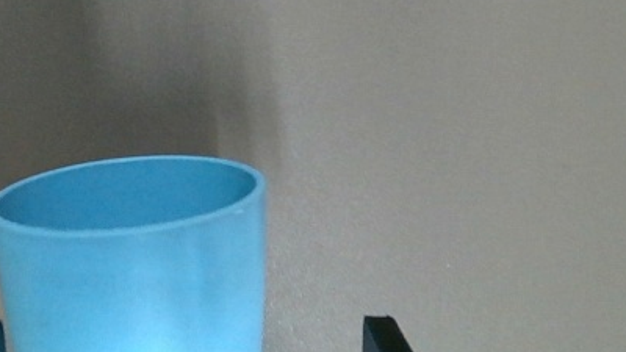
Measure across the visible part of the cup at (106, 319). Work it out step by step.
Real size ≈ 6.6 cm
Edges: (7, 319), (262, 319)
Size in the image = 262 - 7 = 255 px
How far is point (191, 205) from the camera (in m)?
0.184
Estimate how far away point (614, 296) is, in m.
0.239
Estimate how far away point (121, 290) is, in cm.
13.5
